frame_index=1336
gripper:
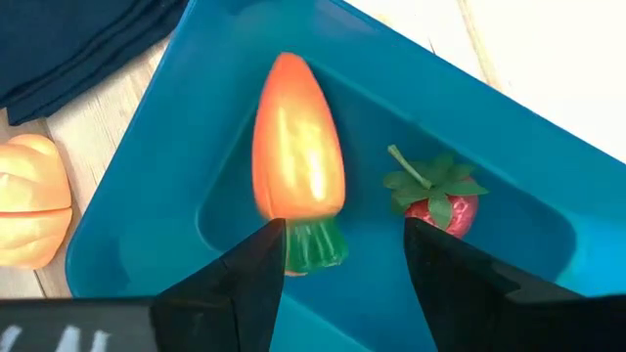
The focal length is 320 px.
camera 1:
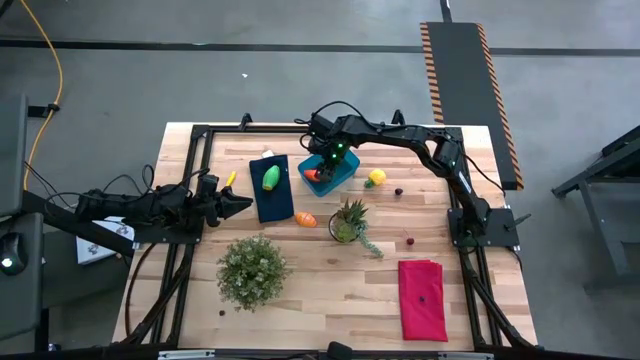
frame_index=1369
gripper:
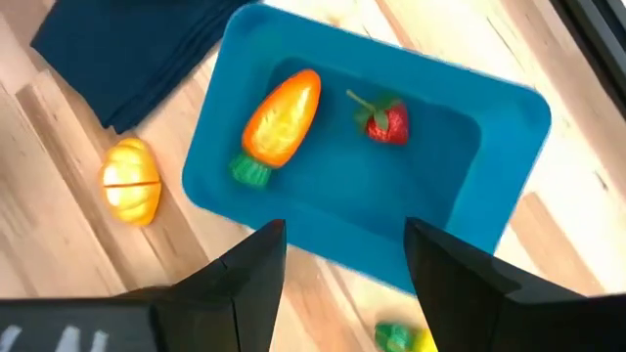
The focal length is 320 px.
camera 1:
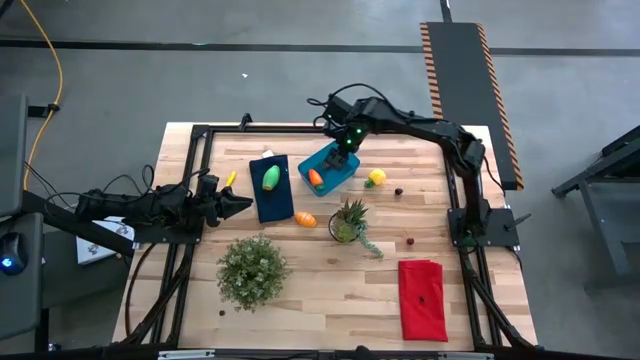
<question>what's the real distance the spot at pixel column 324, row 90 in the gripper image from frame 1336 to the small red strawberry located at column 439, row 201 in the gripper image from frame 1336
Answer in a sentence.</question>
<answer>From the spot at pixel column 324, row 90 in the gripper image from frame 1336 to the small red strawberry located at column 439, row 201 in the gripper image from frame 1336 it is 2.9 inches.</answer>
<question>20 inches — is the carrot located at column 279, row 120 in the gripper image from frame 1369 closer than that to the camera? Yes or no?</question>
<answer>yes</answer>
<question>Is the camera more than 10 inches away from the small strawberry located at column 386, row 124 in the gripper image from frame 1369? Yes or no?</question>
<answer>no</answer>
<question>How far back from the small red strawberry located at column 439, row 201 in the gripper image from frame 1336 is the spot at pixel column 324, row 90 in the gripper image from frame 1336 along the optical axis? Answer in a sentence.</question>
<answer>Depth-wise, the spot at pixel column 324, row 90 in the gripper image from frame 1336 exceeds the small red strawberry located at column 439, row 201 in the gripper image from frame 1336 by 1.3 inches.</answer>
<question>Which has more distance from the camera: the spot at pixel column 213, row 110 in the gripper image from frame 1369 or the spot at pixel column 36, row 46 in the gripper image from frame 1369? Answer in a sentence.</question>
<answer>Between the spot at pixel column 36, row 46 in the gripper image from frame 1369 and the spot at pixel column 213, row 110 in the gripper image from frame 1369, the one lying at greater depth is the spot at pixel column 36, row 46 in the gripper image from frame 1369.</answer>
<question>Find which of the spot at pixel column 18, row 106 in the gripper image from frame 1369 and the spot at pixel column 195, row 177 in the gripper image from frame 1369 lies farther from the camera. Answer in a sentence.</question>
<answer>Of the spot at pixel column 18, row 106 in the gripper image from frame 1369 and the spot at pixel column 195, row 177 in the gripper image from frame 1369, the camera is farther from the spot at pixel column 18, row 106 in the gripper image from frame 1369.</answer>
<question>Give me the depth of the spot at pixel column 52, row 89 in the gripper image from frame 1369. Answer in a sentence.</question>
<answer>From the look of it, the spot at pixel column 52, row 89 in the gripper image from frame 1369 is 11.1 inches from the camera.</answer>
